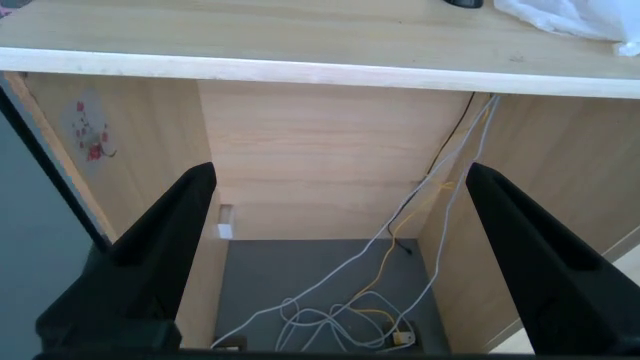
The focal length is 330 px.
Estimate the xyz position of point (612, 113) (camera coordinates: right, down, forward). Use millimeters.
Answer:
(496, -124, 575)

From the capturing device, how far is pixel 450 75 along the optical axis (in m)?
0.273

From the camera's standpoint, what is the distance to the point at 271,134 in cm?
92.9

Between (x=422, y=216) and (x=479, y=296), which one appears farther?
(x=422, y=216)

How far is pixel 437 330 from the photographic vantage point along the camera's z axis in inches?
44.11

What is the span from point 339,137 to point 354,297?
569 mm

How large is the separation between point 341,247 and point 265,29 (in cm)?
105.0

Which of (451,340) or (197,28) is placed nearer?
(197,28)

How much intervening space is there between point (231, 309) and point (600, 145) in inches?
41.54

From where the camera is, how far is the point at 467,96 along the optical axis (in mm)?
888

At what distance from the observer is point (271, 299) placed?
1.133m

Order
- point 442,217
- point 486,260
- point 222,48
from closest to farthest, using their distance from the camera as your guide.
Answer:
point 222,48 < point 486,260 < point 442,217

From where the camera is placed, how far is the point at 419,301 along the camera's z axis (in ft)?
3.843

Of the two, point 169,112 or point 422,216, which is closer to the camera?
point 169,112

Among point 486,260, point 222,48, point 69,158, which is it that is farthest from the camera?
point 486,260

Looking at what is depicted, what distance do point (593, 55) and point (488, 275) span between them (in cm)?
69.8

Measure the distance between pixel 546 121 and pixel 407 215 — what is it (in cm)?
59.4

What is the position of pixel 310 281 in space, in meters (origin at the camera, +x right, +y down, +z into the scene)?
(-0.044, 0.340, 1.184)

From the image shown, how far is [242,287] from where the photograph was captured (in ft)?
3.770

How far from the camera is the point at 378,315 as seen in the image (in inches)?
44.50

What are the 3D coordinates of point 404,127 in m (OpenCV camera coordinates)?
(0.230, -0.164, 0.943)

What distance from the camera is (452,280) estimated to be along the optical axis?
1.074m

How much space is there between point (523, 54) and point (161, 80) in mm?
561
